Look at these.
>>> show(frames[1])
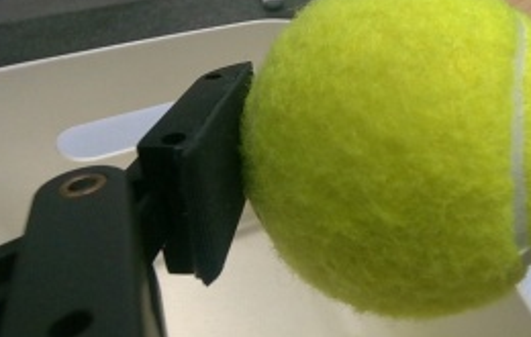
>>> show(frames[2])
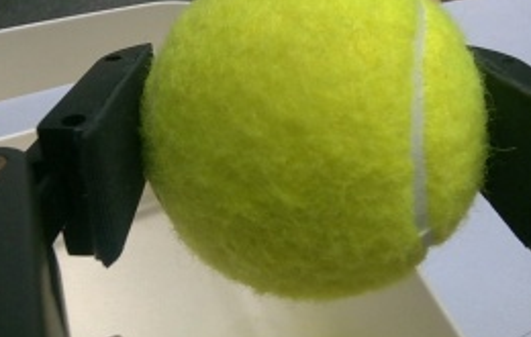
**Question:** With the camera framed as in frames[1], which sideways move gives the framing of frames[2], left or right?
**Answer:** right

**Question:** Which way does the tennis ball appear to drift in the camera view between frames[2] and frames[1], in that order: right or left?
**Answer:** right

